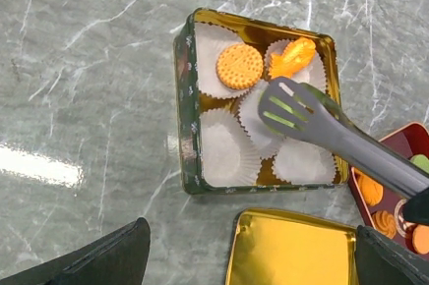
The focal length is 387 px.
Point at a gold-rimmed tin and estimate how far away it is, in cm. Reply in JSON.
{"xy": [184, 95], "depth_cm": 36.4}
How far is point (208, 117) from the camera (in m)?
0.37
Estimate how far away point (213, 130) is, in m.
0.38
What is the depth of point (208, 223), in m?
0.39
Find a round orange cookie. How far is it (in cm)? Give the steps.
Location: (239, 65)
Opposite edges: (215, 66), (263, 66)
Apparent size = 263 - 215 = 48 px
Actual size ≈ 4.9 cm
Distance = focal length × actual size / apparent size = 387 × 4.9 / 48 = 39.5 cm
